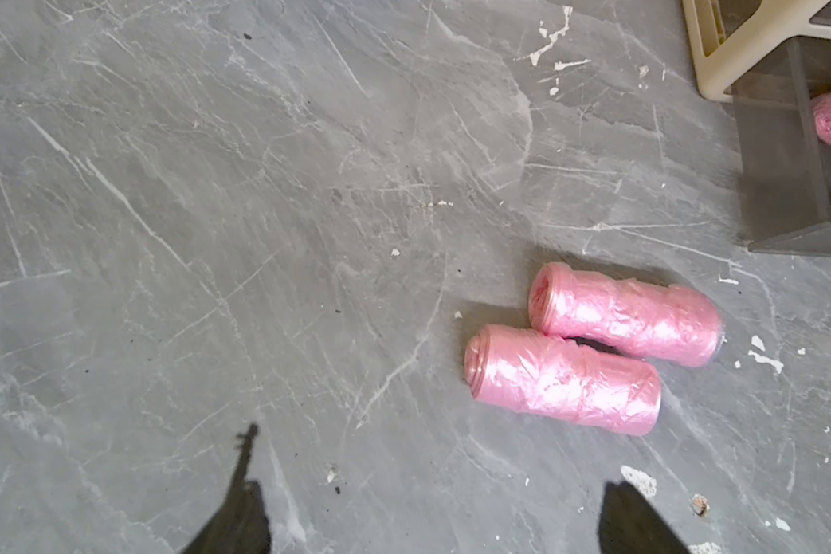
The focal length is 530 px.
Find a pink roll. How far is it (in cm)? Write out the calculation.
Pixel: (542, 375)
Edges: (464, 356), (659, 404)
Size in pixels = √((659 − 464)² + (404 − 356)²) = 201 px
Real size ≈ 10.3 cm
Depth = focal length × real size / size in pixels = 530 × 10.3 / 201 = 27.2 cm
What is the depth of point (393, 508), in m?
0.27
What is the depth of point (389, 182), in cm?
32.9
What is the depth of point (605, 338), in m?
0.29
